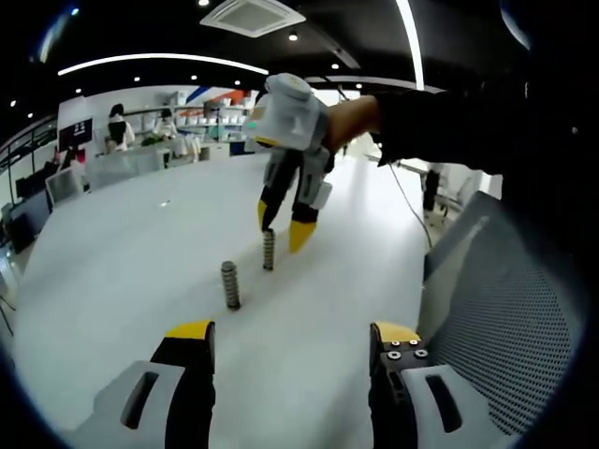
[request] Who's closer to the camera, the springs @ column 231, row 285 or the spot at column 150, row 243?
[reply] The springs @ column 231, row 285.
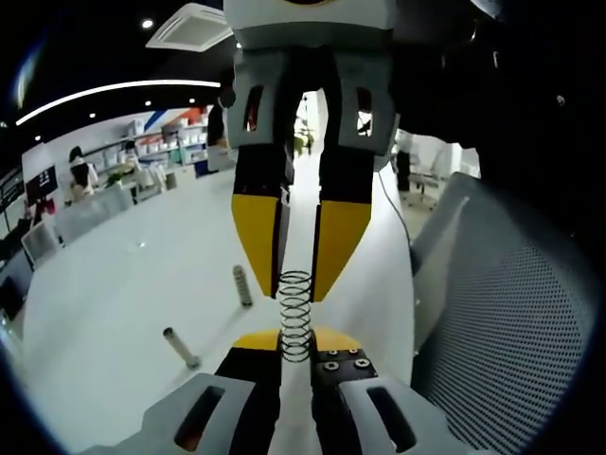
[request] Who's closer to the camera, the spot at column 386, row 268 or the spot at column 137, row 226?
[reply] The spot at column 386, row 268.
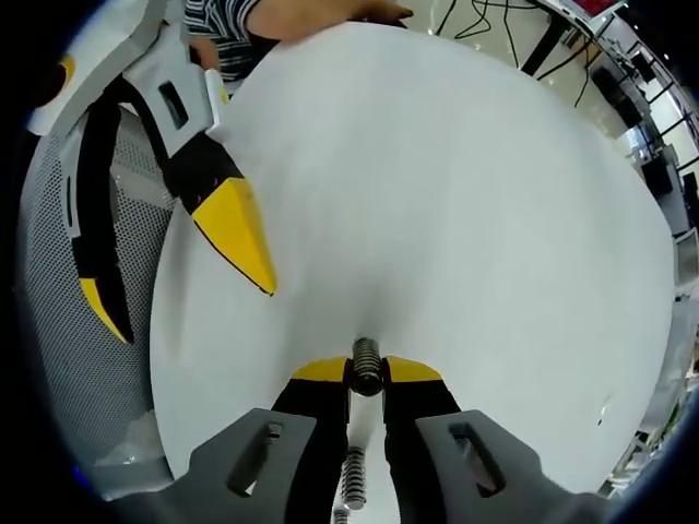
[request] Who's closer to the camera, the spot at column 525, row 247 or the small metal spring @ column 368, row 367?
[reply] The small metal spring @ column 368, row 367.
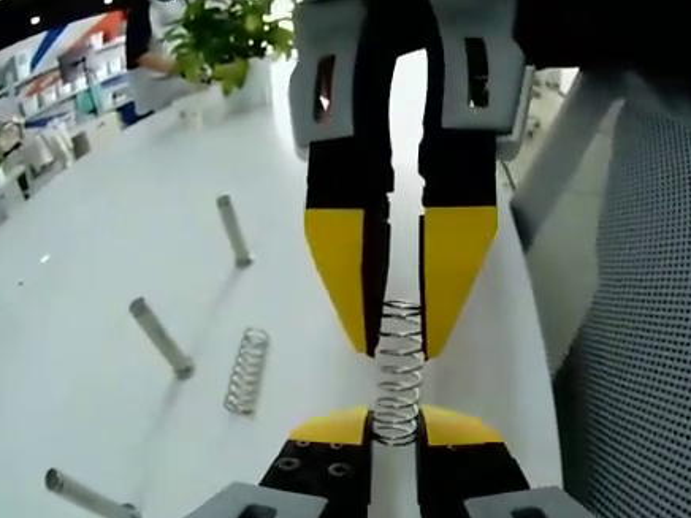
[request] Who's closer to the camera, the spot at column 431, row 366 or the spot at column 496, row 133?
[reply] The spot at column 496, row 133.
